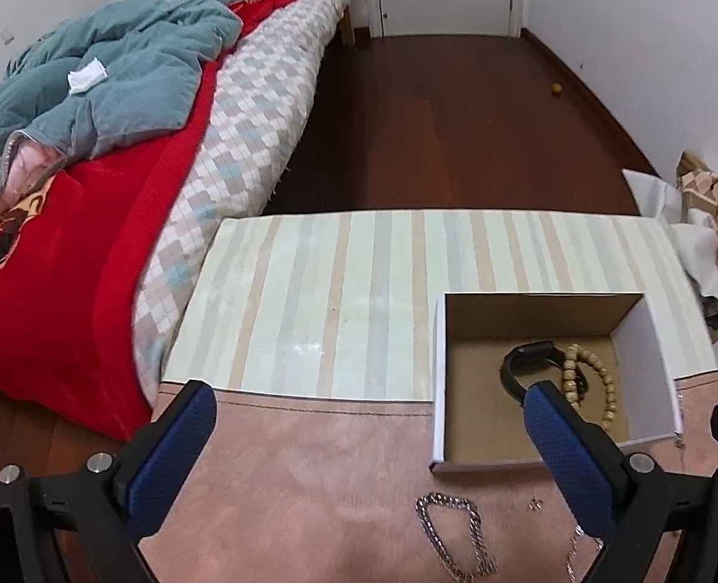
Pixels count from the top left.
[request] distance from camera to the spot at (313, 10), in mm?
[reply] 939
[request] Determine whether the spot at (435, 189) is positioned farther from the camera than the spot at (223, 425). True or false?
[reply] True
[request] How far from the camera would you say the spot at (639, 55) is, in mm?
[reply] 824
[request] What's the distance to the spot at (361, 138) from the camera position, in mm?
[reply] 1261
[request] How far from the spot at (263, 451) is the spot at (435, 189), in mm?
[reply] 955
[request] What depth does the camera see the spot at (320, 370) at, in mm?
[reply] 321
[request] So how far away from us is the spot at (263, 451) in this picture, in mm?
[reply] 284
